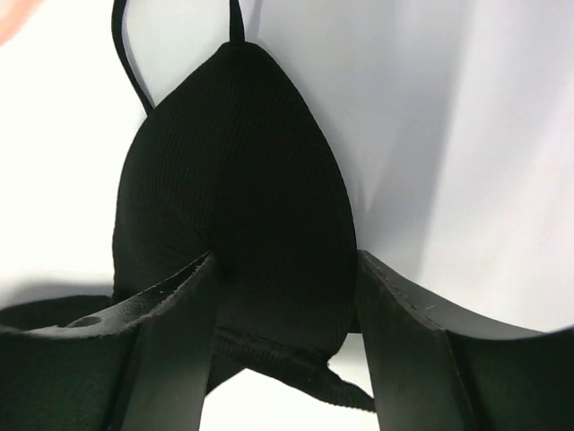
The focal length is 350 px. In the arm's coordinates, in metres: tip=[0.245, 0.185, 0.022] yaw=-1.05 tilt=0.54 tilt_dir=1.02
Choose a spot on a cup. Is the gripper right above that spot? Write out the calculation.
Cup: at (241, 179)
Spot straight below the gripper: (285, 254)
Error right in the picture ≈ -0.015 m
Error up in the picture ≈ 0.034 m
Picture right, in the arm's axes = (cos(yaw), sin(yaw)) = (cos(-1.05), sin(-1.05)) = (0.498, -0.867)
Picture up, in the arm's axes = (-sin(yaw), cos(yaw)) = (0.867, 0.498)
Move = error right × picture right + error up × picture up = -0.015 × (0.498, -0.867) + 0.034 × (0.867, 0.498) = (0.022, 0.030) m
Target = tip + move = (0.245, 0.185) + (0.022, 0.030) = (0.267, 0.215) m
Distance to move = √(0.022² + 0.030²) = 0.037 m
Lined up (within 0.02 m)? 0.037 ≥ 0.02, so no
